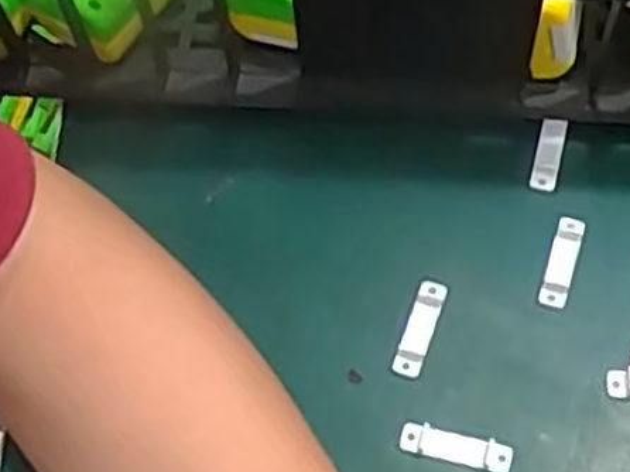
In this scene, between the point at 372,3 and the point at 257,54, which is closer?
the point at 372,3

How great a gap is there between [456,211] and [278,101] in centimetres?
8.3

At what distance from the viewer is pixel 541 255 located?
36.0 cm

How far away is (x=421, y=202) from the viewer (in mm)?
372

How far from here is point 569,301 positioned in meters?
0.352

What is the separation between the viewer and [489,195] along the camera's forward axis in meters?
0.374

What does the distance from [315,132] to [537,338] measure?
0.118m

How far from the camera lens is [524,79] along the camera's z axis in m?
0.381

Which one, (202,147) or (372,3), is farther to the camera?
(202,147)

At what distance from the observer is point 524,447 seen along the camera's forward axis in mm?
325

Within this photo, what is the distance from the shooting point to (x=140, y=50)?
0.401 metres

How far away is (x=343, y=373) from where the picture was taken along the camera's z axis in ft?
1.117

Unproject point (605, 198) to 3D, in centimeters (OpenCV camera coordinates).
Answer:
(11.0, -1.4, 37.0)

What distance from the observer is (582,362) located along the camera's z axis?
1.111 feet

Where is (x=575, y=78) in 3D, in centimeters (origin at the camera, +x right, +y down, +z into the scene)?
(10.1, -6.1, 38.2)

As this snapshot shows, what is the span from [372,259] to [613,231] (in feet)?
0.299

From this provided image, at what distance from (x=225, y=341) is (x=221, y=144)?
119 millimetres

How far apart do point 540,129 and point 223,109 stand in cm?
12.5

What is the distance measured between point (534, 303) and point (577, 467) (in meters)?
0.061

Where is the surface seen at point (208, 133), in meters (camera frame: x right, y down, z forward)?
(-0.042, -0.040, 0.393)
